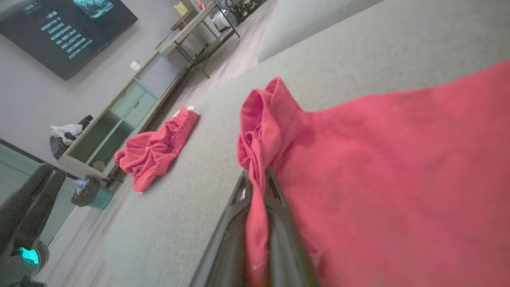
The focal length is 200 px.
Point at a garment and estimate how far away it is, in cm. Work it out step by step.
Position in the image: (144, 158)
Opposite edges: (127, 172), (197, 113)
Size in pixels = √((197 - 127)² + (172 - 113)²) = 92 px
Real size ≈ 18.3 cm
Distance = focal length · real size / size in pixels = 200 · 18.3 / 92 = 39.8 cm
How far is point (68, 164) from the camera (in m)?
1.606
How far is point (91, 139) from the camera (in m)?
1.772
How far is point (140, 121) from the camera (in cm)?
204.3
